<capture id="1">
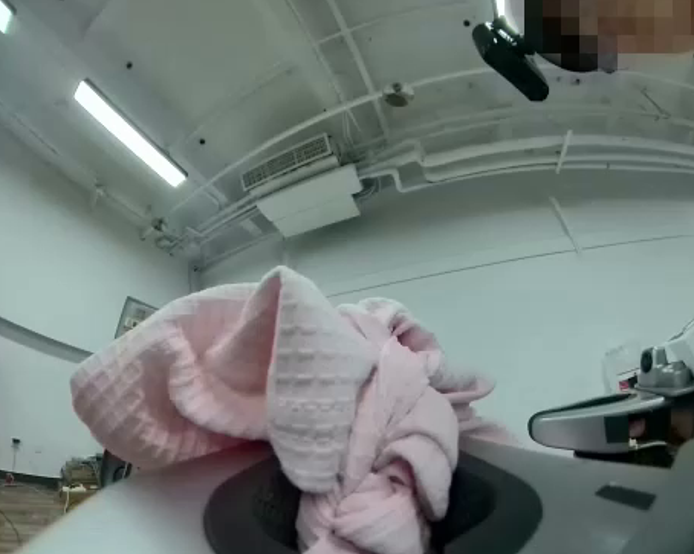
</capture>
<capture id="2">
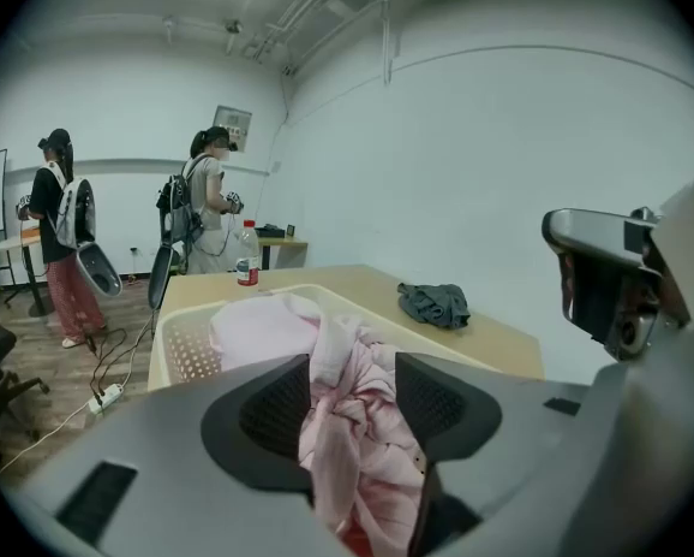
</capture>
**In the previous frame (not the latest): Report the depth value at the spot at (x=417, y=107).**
Roughly 1.93 meters.

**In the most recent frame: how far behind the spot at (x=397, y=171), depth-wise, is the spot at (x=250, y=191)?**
by 1.28 meters

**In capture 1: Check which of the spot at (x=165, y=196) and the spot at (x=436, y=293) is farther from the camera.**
The spot at (x=165, y=196), it's more distant.

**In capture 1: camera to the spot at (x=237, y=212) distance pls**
Close to 2.58 meters.

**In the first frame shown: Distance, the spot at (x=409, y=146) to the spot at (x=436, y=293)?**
1.27 meters or so.

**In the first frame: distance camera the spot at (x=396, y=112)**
That's 1.99 meters.

